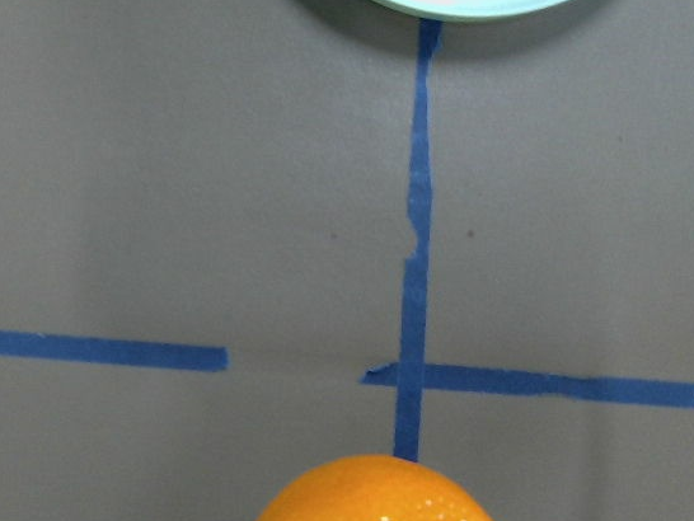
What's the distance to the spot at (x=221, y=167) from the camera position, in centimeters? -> The spot at (x=221, y=167) sits about 23.9 cm away.
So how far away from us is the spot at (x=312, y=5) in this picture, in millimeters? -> Depth: 246 mm.
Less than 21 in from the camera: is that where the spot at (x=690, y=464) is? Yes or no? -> Yes
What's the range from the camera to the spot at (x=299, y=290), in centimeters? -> It's roughly 23.5 cm from the lens.
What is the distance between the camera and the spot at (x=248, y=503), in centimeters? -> Estimated at 22.8 cm.
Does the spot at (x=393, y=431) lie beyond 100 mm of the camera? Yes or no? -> Yes
